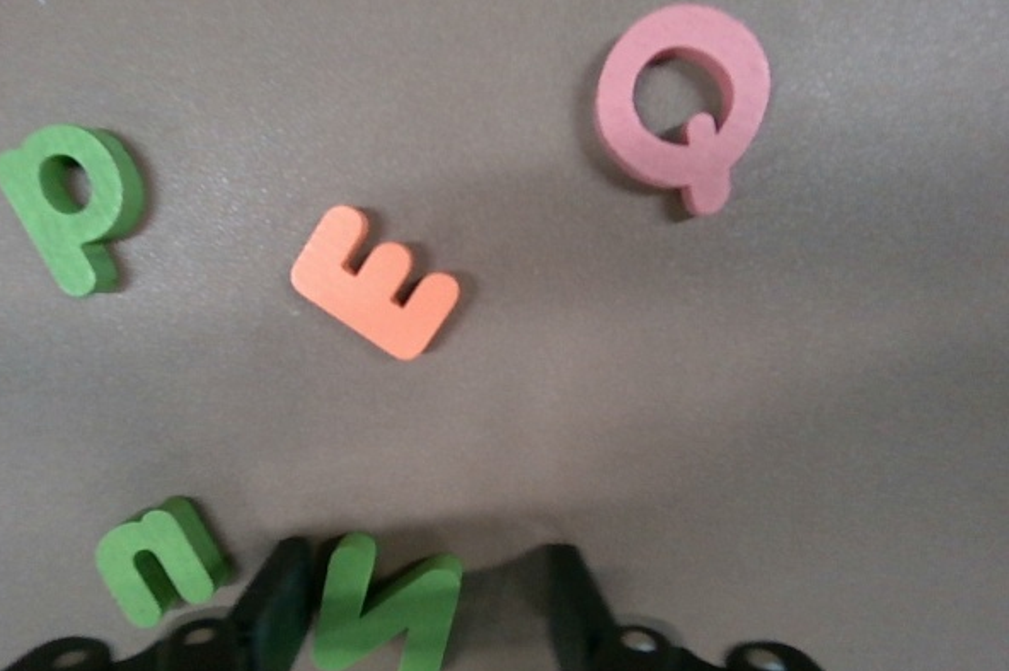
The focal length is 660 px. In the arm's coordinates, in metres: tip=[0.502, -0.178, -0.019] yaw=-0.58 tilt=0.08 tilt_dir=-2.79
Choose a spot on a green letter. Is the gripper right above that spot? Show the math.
Green letter: at (67, 230)
Where the gripper would land: (427, 597)
Error right in the picture ≈ -0.070 m
Error up in the picture ≈ 0.092 m
Picture right, in the arm's axes = (cos(yaw), sin(yaw)) = (cos(-0.58), sin(-0.58)) = (0.836, -0.548)
Picture up, in the arm's axes = (-sin(yaw), cos(yaw)) = (0.548, 0.836)
Move = error right × picture right + error up × picture up = -0.070 × (0.836, -0.548) + 0.092 × (0.548, 0.836) = (-0.008, 0.115) m
Goal = tip + move = (0.502, -0.178) + (-0.008, 0.115) = (0.494, -0.063) m
Length of the move = √((-0.008)² + 0.115²) = 0.115 m
Lined up (within 0.02 m)? 0.115 ≥ 0.02, so no
